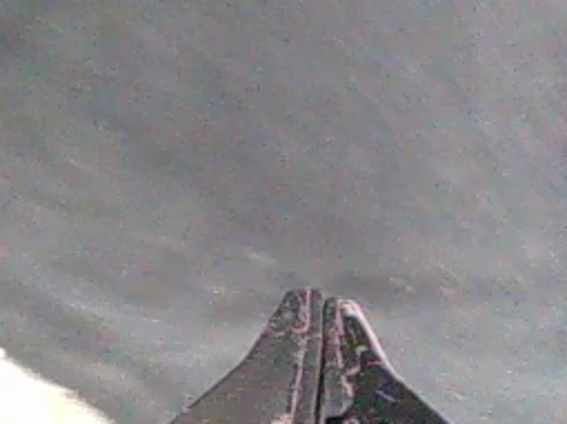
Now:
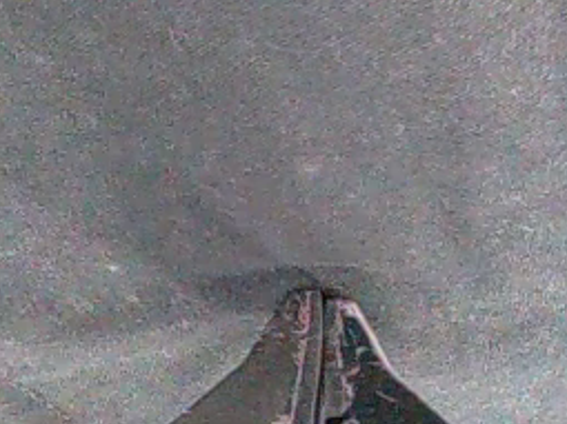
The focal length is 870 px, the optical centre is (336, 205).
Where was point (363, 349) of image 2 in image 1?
on the gripper
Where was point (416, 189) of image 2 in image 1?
[532, 195]
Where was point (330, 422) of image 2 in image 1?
on the gripper
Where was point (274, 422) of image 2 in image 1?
on the gripper
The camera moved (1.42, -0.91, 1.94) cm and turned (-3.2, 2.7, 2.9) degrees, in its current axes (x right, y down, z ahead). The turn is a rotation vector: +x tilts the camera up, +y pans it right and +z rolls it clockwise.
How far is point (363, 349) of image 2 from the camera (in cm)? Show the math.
In image 1: it moves with the camera, so can't triangulate
Estimated depth ~ 11.7 cm
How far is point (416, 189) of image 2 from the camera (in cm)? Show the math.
In image 1: (532, 195)
Lens distortion: small
With the camera's turn undone = (532, 195) rotated by (3.2, -2.7, -2.9) degrees = (488, 138)
Disparity in x = 488 - 416 = 72 px
Pixels from centre = 488 - 336 = 152 px
Depth = (focal length * move right - pixels from centre * move ahead) / disparity = (870 * 1.42 - 152 * 1.94) / 72 = (1235.4 - 294.88) / 72 = 940.52 / 72 = 13.1 cm
